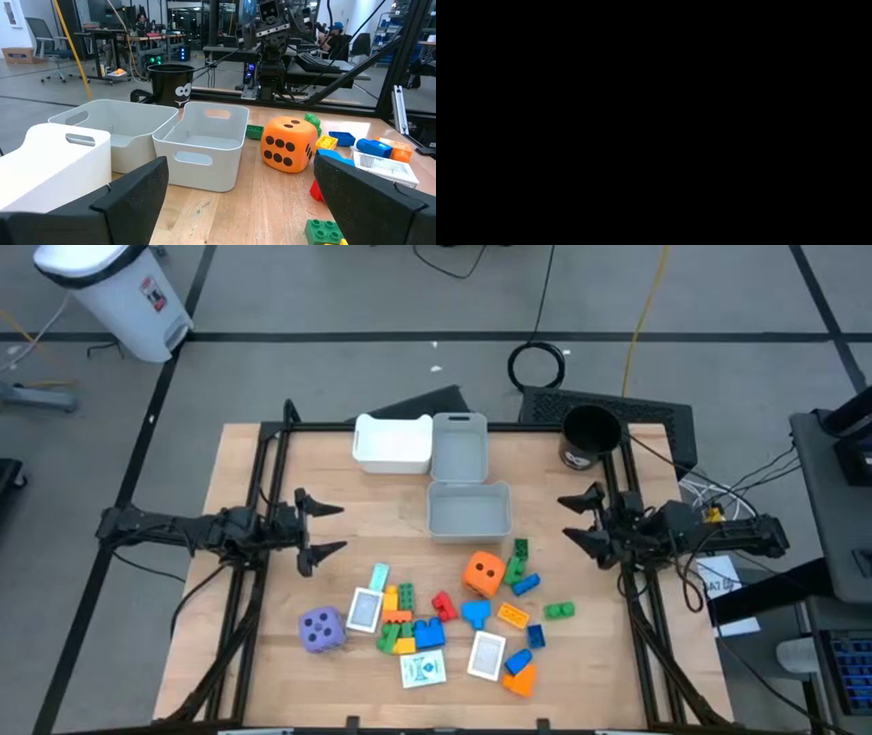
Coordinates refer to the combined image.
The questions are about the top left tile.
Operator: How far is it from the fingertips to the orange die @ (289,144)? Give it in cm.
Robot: 28.8 centimeters from the fingertips.
